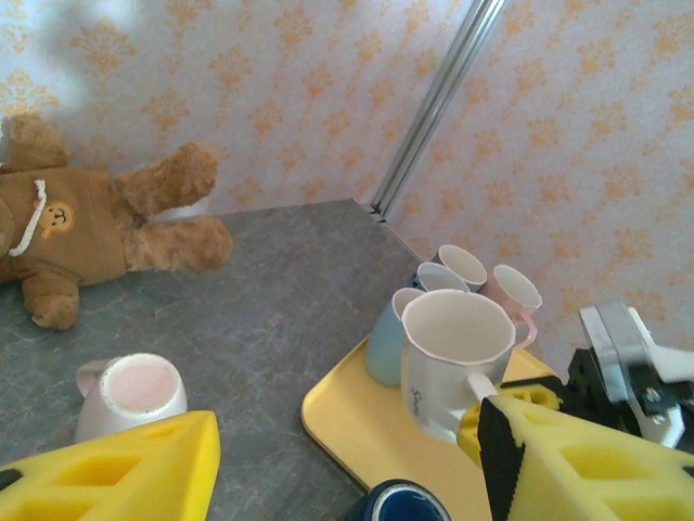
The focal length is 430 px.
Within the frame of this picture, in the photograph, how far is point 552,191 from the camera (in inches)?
27.38

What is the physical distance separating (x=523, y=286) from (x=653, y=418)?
0.416 metres

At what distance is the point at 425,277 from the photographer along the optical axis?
57.5 centimetres

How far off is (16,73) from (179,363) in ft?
1.031

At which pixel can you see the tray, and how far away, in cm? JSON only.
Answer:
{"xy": [358, 429], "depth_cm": 46.3}

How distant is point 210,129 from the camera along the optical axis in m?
0.561

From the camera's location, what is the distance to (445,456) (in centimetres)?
48.0

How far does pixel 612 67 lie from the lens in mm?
610

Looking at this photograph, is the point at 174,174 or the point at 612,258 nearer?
the point at 174,174

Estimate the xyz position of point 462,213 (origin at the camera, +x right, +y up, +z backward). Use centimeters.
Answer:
(23.1, 9.2, -81.7)

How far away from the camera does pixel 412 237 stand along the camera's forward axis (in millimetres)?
910

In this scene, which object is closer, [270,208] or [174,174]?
[174,174]

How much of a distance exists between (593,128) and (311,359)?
539 millimetres

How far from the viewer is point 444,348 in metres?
0.349

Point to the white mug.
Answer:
[453, 356]

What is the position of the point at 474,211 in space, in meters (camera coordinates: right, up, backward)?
(0.249, 0.094, -0.799)

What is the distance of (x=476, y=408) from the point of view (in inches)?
11.11

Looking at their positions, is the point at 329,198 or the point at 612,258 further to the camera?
the point at 329,198

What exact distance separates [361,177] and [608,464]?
2.634 feet
